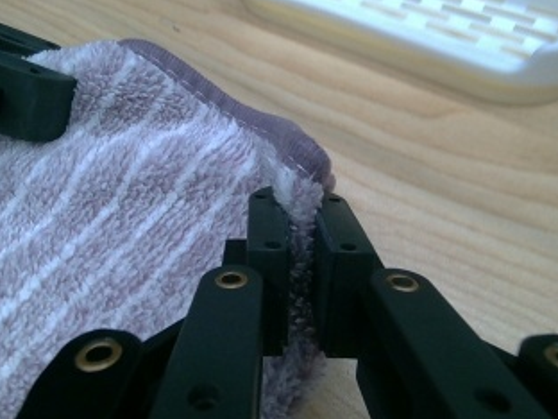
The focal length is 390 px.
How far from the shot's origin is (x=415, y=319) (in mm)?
61

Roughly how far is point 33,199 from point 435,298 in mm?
111

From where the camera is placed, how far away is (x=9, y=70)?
0.292 ft

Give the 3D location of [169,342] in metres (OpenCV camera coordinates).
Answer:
(-0.018, 0.022, 0.063)

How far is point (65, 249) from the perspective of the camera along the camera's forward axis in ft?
0.336

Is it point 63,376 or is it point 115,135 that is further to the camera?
point 115,135

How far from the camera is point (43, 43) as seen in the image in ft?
0.410

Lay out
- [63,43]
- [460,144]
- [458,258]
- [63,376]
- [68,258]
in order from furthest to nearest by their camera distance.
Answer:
[63,43]
[460,144]
[458,258]
[68,258]
[63,376]

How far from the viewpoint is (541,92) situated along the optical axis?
0.154 meters

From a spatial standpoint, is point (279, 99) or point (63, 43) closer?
point (279, 99)

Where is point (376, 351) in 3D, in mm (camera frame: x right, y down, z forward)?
(17, 25, 69)

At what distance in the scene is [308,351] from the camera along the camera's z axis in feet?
0.283

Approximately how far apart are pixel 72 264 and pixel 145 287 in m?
0.022

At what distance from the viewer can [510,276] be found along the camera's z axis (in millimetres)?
118

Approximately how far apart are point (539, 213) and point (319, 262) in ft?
0.295

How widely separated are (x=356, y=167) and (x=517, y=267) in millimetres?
59

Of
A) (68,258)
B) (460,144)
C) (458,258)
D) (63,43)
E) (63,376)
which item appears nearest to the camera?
(63,376)

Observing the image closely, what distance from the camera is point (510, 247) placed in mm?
123

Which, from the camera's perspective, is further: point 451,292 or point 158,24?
point 158,24

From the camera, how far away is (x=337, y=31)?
0.178 metres

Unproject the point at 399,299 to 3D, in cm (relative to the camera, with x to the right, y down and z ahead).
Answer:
(2.0, 1.5, 6.6)

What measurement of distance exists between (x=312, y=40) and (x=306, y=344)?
0.487 ft

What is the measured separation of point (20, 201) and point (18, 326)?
0.040 meters
